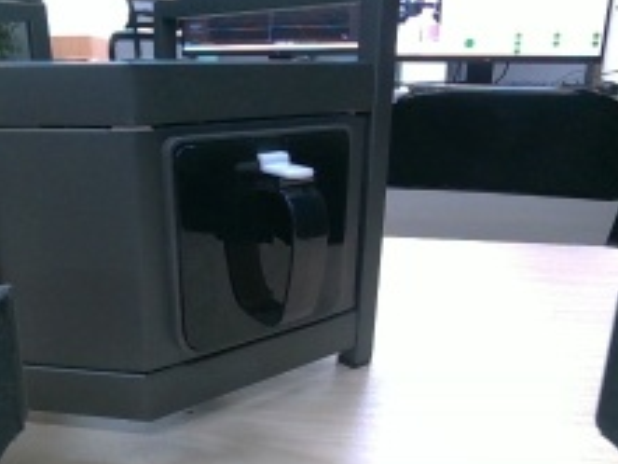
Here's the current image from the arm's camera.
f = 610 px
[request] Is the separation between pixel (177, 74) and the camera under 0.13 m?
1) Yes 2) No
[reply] 2
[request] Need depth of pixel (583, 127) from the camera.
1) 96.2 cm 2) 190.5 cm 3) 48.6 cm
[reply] 1
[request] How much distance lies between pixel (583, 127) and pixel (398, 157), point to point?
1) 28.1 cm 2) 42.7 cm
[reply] 1
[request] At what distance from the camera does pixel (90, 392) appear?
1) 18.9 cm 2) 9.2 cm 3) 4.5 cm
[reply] 1
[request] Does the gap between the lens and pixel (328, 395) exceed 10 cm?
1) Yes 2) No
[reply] 1
